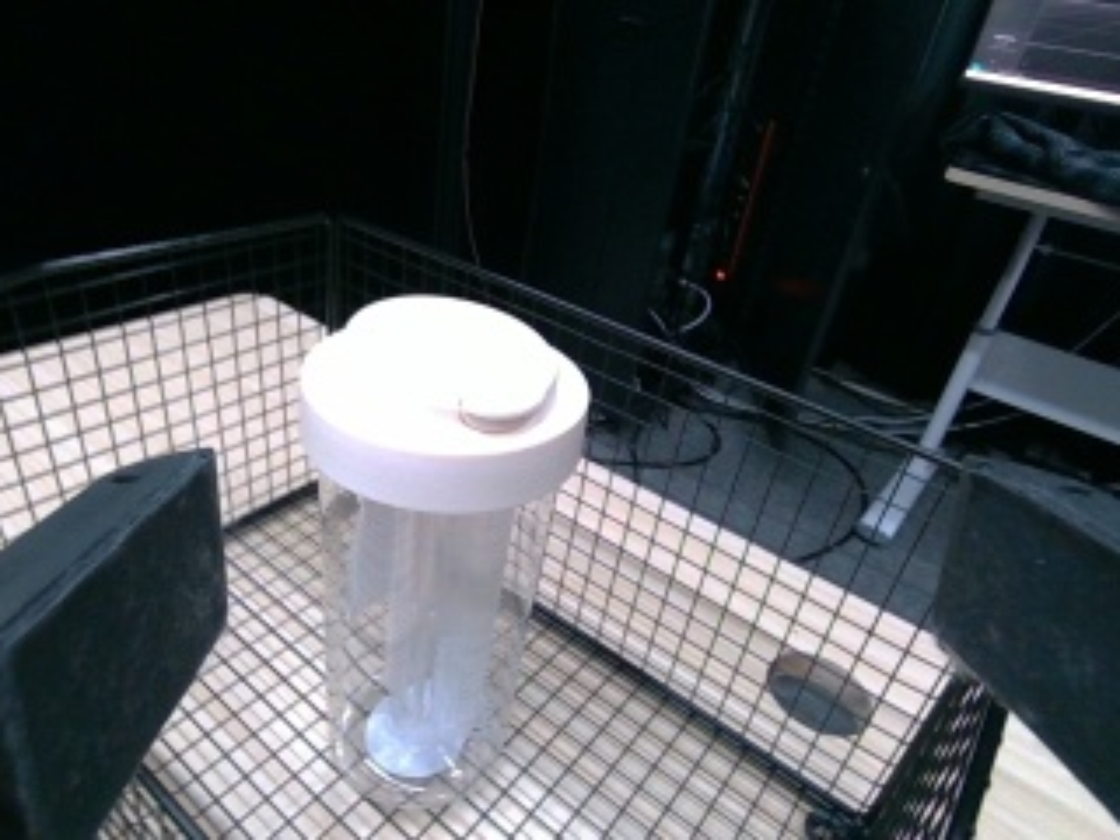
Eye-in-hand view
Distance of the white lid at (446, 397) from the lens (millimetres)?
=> 195 mm
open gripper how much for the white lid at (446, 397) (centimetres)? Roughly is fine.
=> 8 cm
